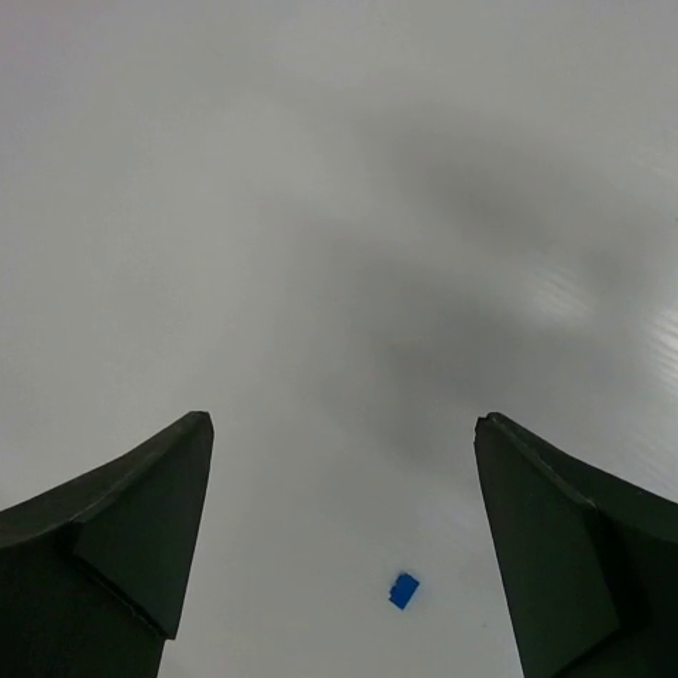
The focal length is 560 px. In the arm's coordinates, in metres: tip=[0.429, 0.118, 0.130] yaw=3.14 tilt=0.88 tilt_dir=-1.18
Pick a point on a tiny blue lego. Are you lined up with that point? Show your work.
Tiny blue lego: pixel (404, 589)
Where the gripper would land if it went straight down: (465, 369)
Gap right in the picture ≈ -0.031 m
Gap up in the picture ≈ -0.120 m
Picture right, in the arm's axes = (cos(yaw), sin(yaw)) = (cos(3.14), sin(3.14)) = (-1.000, 0.002)
Picture up, in the arm's axes = (-sin(yaw), cos(yaw)) = (-0.002, -1.000)
Move = gap right · picture right + gap up · picture up = -0.031 · (-1.000, 0.002) + (-0.120) · (-0.002, -1.000) = (0.031, 0.120) m
Target = tip + move = (0.429, 0.118) + (0.031, 0.120) = (0.460, 0.238) m
Distance to move = √(0.031² + 0.120²) = 0.124 m
Lined up (within 0.02 m)? 0.124 ≥ 0.02, so no
